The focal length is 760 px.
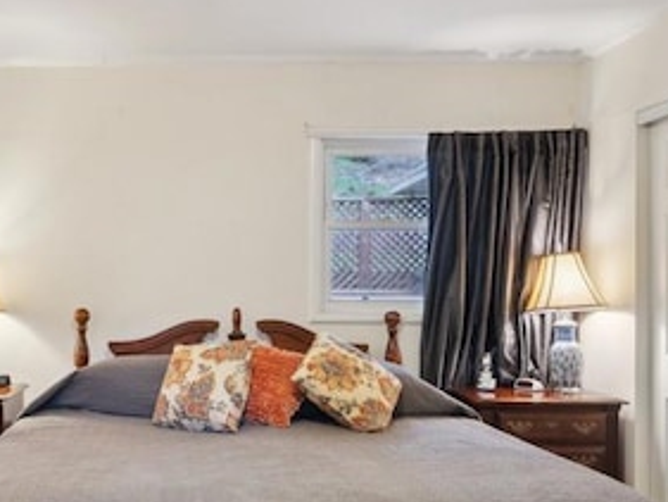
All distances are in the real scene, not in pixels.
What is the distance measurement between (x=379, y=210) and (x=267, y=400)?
146 centimetres

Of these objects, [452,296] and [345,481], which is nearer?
[345,481]

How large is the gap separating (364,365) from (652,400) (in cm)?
135

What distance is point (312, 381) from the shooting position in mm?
2960

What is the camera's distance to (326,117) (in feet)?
12.9

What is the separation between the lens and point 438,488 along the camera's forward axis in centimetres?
190

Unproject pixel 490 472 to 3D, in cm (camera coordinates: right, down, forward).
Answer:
(43, 61, 208)

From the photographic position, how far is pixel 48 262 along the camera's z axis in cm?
378

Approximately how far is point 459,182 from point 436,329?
74 centimetres

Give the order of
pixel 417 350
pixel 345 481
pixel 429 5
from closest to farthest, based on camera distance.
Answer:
pixel 345 481 < pixel 429 5 < pixel 417 350

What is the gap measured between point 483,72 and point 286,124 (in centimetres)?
104

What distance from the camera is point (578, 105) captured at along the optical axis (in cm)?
405

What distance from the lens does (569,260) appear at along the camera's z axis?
3.72 meters

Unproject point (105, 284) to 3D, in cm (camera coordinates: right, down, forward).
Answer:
(-116, 17, 379)

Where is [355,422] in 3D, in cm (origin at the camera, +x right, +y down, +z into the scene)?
(8, 64, 282)

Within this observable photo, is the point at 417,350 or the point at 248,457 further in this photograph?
the point at 417,350

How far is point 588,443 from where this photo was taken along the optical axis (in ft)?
11.3

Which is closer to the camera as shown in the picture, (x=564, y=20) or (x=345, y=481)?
(x=345, y=481)

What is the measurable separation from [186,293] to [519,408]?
5.54 feet

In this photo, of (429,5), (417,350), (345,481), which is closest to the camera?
(345,481)

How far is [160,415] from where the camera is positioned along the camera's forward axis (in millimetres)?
2824

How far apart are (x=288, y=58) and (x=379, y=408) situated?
75.2 inches

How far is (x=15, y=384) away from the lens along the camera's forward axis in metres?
3.68
